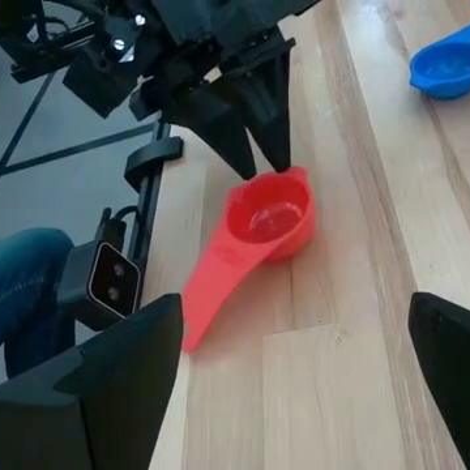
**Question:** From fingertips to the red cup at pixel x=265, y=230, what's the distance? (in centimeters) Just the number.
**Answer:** 17.6

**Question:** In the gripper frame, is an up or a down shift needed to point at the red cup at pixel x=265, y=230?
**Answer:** down

